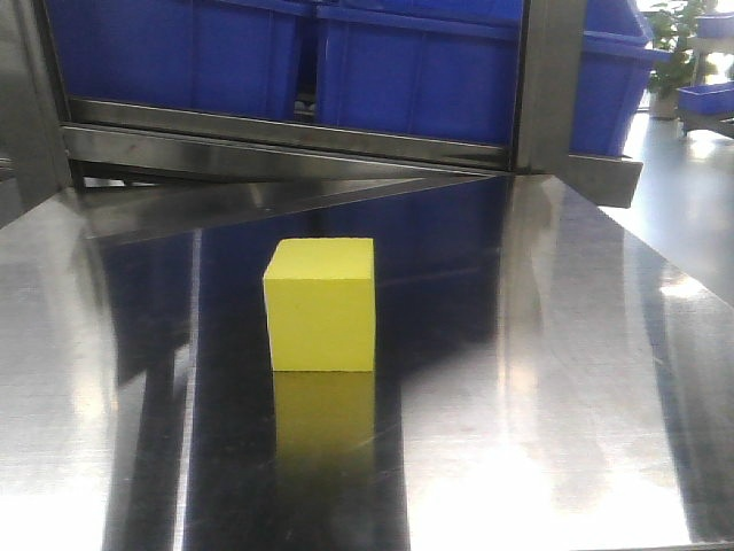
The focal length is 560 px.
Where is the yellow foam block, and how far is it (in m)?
(320, 294), 0.309 m
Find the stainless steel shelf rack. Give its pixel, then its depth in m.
(83, 167), 0.733 m
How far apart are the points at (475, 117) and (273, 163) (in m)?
0.287
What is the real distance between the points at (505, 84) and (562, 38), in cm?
10.7
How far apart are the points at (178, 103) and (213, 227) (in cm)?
17.8
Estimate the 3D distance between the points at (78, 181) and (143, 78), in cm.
16.5
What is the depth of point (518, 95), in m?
0.721
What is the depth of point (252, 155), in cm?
71.9
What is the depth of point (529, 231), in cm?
76.0
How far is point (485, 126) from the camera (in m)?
0.790
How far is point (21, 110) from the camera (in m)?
0.670
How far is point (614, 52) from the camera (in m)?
0.764
